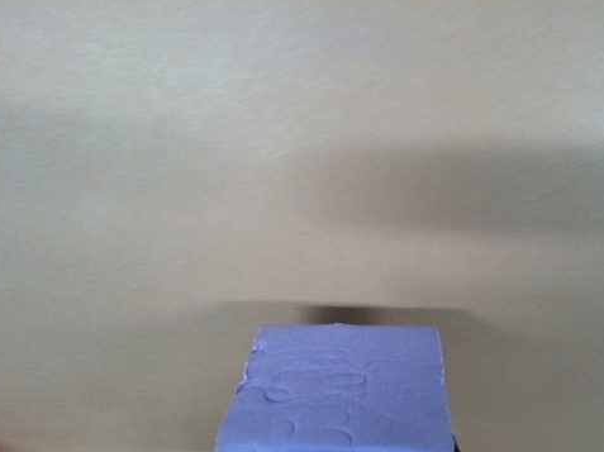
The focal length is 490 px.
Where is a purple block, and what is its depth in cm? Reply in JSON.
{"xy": [334, 447], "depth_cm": 11.8}
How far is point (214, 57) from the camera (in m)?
0.171
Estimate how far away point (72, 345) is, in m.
0.205
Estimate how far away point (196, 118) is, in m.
0.177
